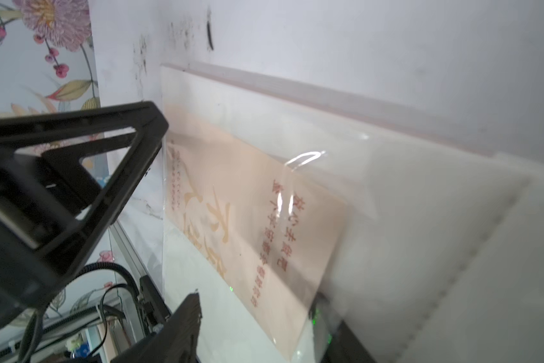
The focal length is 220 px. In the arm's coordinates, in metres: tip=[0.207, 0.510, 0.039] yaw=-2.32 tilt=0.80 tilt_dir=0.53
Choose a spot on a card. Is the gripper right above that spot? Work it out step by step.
Card: at (253, 234)
Where the gripper would land: (279, 289)
Error right in the picture ≈ -0.018 m
Error up in the picture ≈ 0.022 m
Picture right, in the arm's axes = (cos(yaw), sin(yaw)) = (cos(-2.32), sin(-2.32)) = (-0.681, -0.732)
Picture up, in the arm's axes = (-sin(yaw), cos(yaw)) = (0.732, -0.681)
Move = error right × picture right + error up × picture up = -0.018 × (-0.681, -0.732) + 0.022 × (0.732, -0.681) = (0.028, -0.002) m
Target = tip + move = (0.207, 0.510) + (0.028, -0.002) = (0.235, 0.508) m
Distance to move = √(0.028² + (-0.002)²) = 0.028 m
Lined up (within 0.02 m)? 0.028 ≥ 0.02, so no
